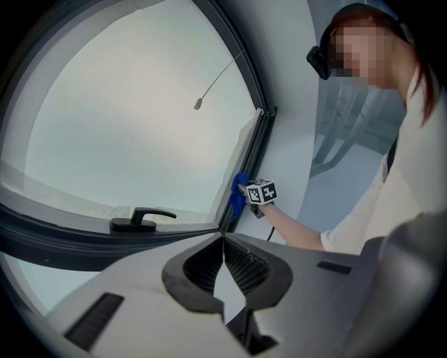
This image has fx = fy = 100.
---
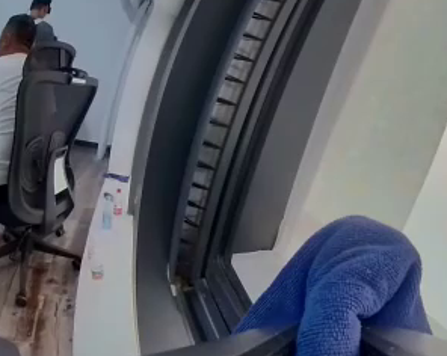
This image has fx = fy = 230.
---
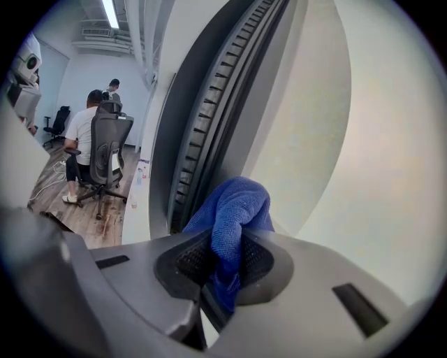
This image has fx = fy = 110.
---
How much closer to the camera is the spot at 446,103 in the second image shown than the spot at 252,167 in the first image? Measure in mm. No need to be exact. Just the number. 463
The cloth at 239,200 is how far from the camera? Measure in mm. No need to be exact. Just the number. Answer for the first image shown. 485
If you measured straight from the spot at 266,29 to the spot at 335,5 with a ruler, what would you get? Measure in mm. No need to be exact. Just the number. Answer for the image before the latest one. 50
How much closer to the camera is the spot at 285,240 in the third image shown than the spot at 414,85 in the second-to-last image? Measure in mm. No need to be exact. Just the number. 34
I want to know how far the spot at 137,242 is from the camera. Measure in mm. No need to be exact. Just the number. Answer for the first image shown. 189
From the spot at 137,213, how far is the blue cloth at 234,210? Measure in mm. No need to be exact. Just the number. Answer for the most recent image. 1244
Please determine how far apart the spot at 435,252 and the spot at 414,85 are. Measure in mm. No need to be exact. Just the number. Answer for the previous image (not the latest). 101
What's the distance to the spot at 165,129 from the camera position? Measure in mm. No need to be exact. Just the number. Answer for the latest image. 102
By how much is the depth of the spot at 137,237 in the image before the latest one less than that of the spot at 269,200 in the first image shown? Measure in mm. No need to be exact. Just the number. 121
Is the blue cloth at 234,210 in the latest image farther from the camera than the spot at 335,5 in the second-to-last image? no
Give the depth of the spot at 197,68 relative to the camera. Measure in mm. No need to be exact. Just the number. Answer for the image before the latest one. 164
